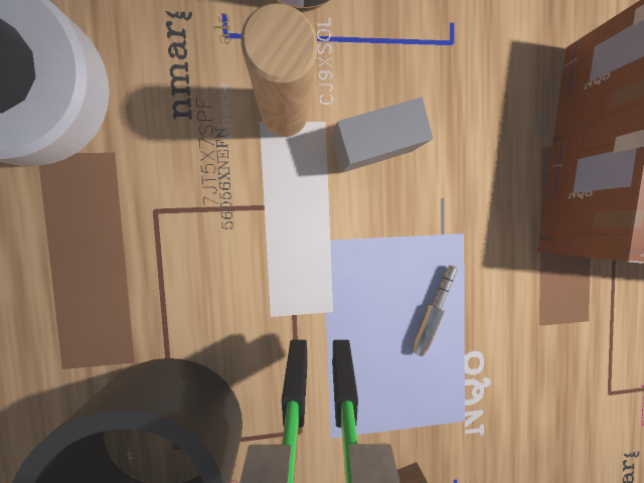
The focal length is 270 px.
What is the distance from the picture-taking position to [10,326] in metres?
0.158

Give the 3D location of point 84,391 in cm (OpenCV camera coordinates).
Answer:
(-14.6, 9.2, 16.5)

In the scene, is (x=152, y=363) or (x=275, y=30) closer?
(x=275, y=30)

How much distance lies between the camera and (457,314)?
18.9 centimetres

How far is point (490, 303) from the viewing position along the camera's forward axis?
191 millimetres

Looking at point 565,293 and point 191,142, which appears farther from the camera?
point 565,293

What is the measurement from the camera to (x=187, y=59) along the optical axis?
0.159 m

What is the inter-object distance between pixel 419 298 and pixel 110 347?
0.199 metres

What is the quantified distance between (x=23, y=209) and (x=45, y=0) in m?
0.109

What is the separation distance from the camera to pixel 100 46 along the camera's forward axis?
15.4 cm

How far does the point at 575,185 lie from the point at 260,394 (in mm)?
242

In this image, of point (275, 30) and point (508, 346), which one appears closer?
point (275, 30)

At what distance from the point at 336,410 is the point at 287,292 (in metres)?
0.078

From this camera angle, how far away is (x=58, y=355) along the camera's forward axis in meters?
0.162

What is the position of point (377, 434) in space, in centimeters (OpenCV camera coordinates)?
(3.9, 13.5, 18.8)

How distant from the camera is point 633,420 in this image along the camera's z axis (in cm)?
21.2

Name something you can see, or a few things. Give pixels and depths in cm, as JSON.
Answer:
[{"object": "block", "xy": [380, 134], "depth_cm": 14.8}, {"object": "plug", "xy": [434, 314], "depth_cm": 17.6}, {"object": "cylinder", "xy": [281, 65], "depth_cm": 10.1}]

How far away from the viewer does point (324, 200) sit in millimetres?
174
